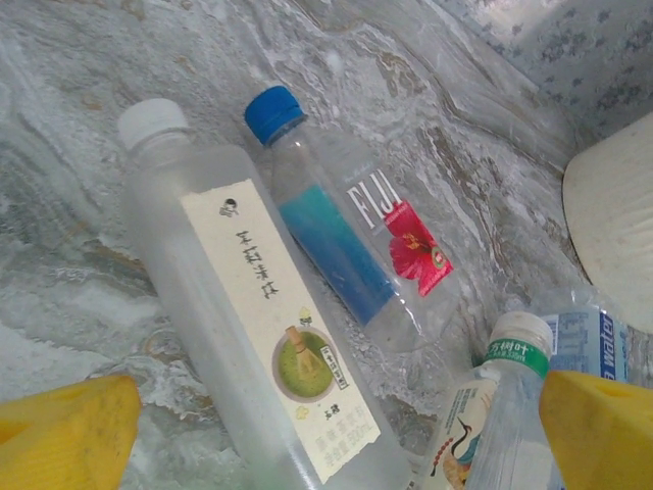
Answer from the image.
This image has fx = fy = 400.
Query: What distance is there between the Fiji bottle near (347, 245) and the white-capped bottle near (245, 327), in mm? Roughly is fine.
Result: 77mm.
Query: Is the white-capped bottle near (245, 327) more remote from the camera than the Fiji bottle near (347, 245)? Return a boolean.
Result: False
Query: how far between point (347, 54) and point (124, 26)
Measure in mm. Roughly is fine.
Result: 163mm.
